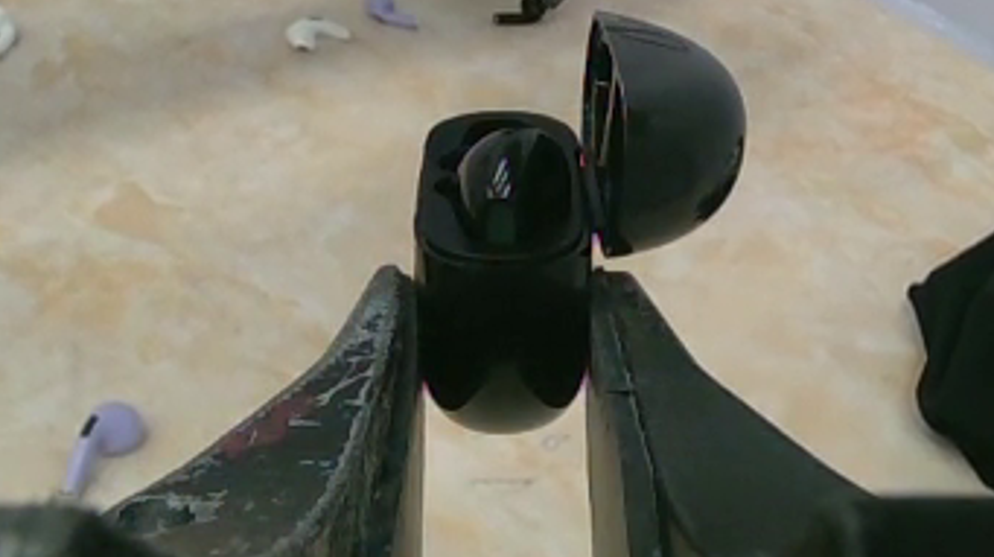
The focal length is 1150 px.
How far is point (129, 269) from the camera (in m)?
0.414
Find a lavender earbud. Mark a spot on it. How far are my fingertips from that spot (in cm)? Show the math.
Where the fingertips would meet: at (527, 296), depth ≈ 14.9 cm
Lavender earbud: at (112, 430), depth ≈ 34.8 cm
Ahead = object depth − fingertip depth = 34.8 − 14.9 = 19.9 cm
Right of the fingertips ≈ -13.2 cm
Down from the fingertips ≈ 6.8 cm
Straight-line distance = √(ahead² + right² + down²) = √(19.9² + (-13.2)² + 6.8²) = 24.8 cm
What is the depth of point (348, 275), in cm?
42.9
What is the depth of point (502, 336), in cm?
12.6
